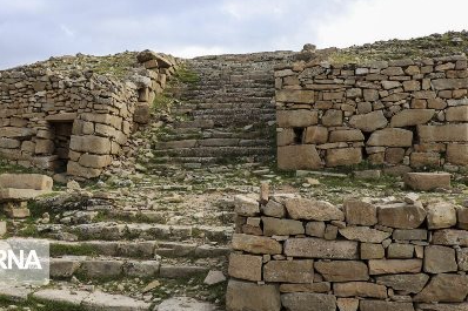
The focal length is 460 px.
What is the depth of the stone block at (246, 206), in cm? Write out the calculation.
Opposite edges: (234, 205), (259, 205)
Real size ≈ 29.4 cm
Size in pixels = 259 − 234 = 25 px
Distance = focal length × real size ÷ size in pixels = 460 × 29.4 ÷ 25 = 541.0 cm
